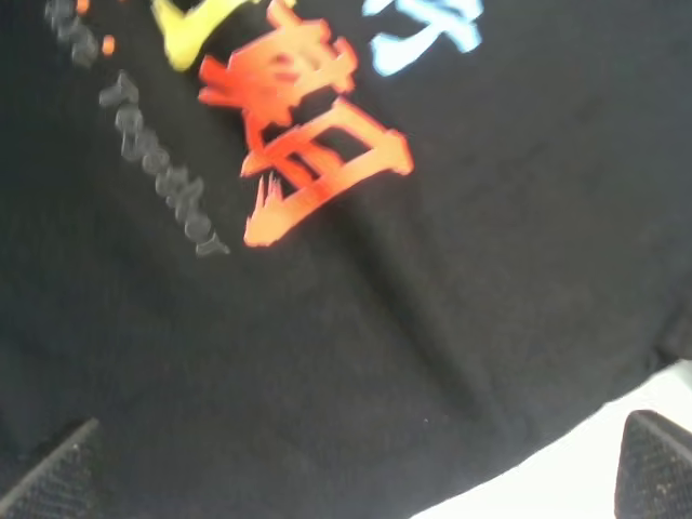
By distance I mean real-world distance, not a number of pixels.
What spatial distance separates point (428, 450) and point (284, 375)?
5.7 cm

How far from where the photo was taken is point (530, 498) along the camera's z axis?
0.233 meters

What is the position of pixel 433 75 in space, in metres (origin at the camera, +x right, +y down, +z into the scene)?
(0.030, -0.063, 0.217)

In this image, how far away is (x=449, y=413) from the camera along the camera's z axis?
0.745 ft

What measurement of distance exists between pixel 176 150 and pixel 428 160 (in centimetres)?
8.4

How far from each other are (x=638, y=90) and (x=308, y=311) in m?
0.133

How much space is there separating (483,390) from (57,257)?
15.2 centimetres

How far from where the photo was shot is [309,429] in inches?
8.91

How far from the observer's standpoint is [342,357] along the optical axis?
8.84 inches

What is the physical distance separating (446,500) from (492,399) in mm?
39

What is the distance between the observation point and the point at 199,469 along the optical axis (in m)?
0.227

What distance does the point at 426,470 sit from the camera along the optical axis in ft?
0.751

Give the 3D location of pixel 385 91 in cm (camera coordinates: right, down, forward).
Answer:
(1.4, -5.7, 21.7)

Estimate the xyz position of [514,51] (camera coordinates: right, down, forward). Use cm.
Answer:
(5.7, -7.0, 21.7)

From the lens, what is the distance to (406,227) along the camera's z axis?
0.724 feet

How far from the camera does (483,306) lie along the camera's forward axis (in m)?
0.224

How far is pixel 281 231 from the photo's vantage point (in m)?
0.220

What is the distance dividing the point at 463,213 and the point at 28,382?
15.8 cm
